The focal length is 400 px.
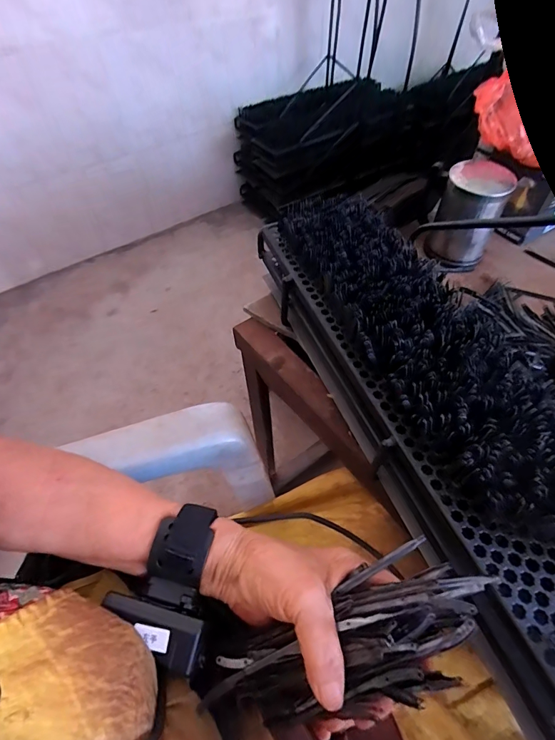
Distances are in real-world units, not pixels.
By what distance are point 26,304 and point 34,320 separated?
0.267 feet

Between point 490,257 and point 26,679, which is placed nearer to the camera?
point 26,679

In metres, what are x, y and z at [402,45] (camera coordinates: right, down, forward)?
(0.350, -0.906, 1.117)

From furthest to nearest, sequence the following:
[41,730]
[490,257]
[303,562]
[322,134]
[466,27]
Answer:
[466,27] > [322,134] > [490,257] > [303,562] > [41,730]

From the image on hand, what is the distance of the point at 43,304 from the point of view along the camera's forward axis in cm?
127.1

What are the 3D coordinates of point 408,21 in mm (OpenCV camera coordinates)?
(347, -927, 1060)

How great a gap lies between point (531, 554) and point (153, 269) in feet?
4.42

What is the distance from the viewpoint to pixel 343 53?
124.5cm

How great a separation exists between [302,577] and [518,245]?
1.860ft

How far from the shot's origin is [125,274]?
1342 millimetres

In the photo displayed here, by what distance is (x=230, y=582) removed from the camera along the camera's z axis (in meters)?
0.25

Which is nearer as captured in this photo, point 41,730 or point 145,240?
point 41,730

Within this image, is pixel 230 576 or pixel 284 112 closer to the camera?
pixel 230 576

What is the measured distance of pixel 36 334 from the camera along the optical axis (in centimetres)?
122.7

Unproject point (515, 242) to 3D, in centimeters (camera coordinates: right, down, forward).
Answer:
(34.5, -18.5, 57.9)

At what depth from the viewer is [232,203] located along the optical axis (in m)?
1.55

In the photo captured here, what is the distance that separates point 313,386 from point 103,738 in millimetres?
335

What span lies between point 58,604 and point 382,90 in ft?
4.89

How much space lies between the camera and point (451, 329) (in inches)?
12.96

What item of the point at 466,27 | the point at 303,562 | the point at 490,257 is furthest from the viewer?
the point at 466,27

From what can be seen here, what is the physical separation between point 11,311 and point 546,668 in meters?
1.48

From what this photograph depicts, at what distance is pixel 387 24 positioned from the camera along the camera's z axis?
104.5 centimetres

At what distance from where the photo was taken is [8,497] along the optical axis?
9.80 inches
